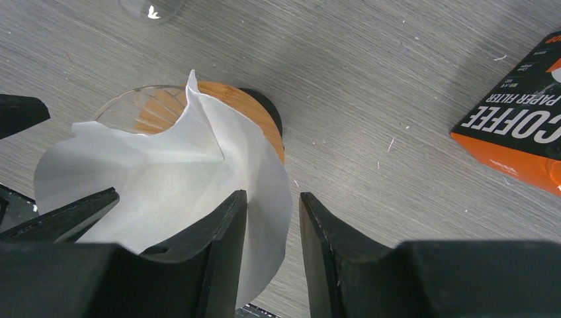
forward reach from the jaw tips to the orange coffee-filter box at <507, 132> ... 9 centimetres
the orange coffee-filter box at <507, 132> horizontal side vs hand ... Right
